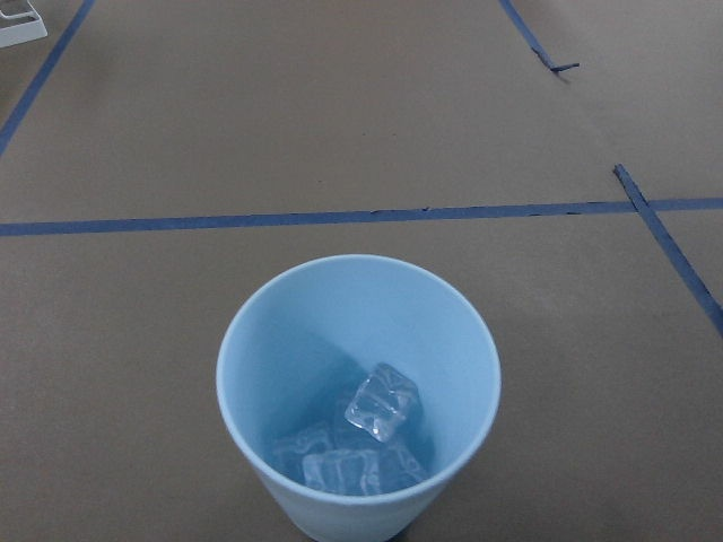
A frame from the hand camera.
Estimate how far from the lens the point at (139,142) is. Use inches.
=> 13.6
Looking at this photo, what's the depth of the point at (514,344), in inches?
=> 9.9
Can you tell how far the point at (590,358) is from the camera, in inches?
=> 9.7
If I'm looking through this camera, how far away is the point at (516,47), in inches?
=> 17.9
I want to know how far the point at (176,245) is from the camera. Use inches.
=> 11.2
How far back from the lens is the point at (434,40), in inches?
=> 18.0
